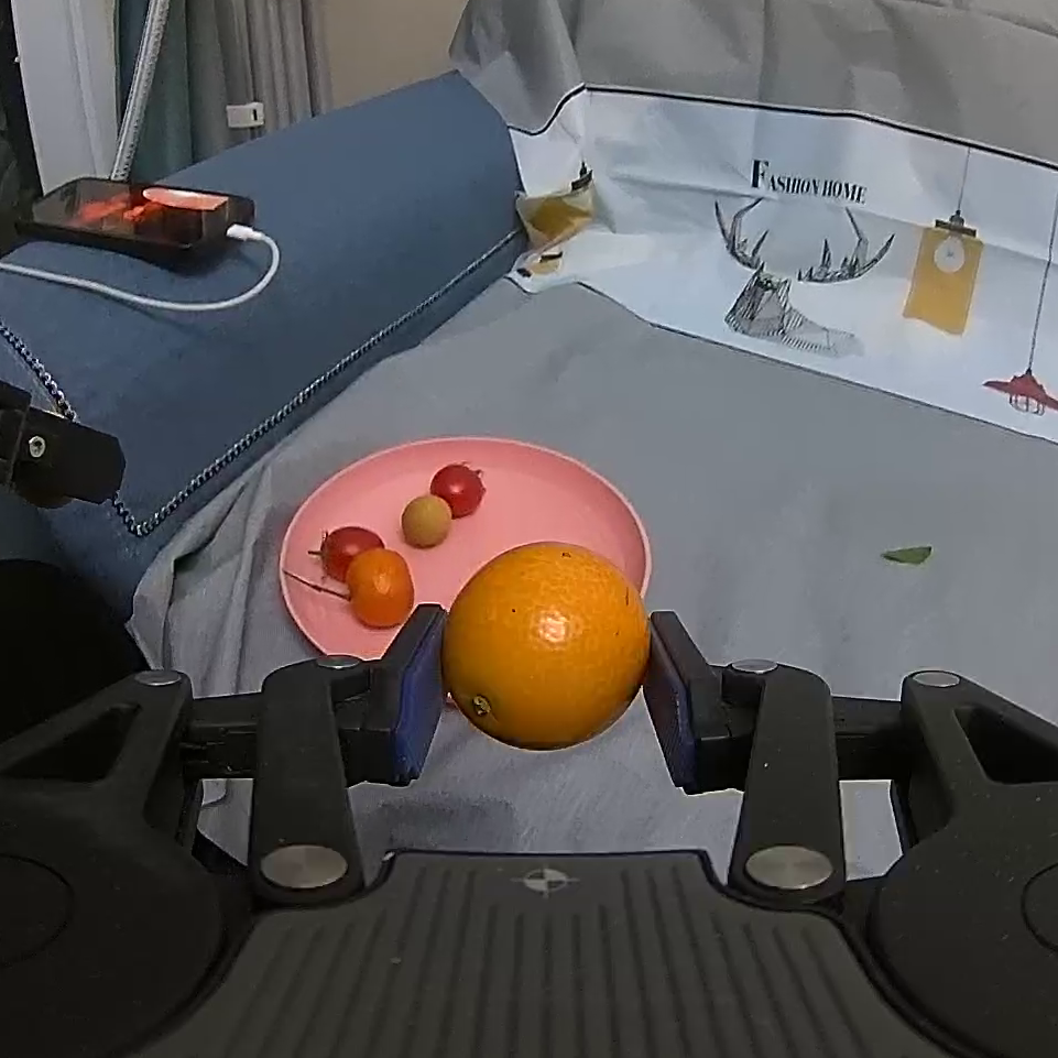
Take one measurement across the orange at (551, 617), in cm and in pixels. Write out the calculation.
Physical span: about 3.4 cm
Edge pixels: (522, 746), (569, 545)
Apparent span = sqrt((569 - 522)^2 + (746 - 545)^2) = 206 px
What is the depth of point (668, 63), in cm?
74.4
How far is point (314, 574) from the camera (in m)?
0.43
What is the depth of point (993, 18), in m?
0.61
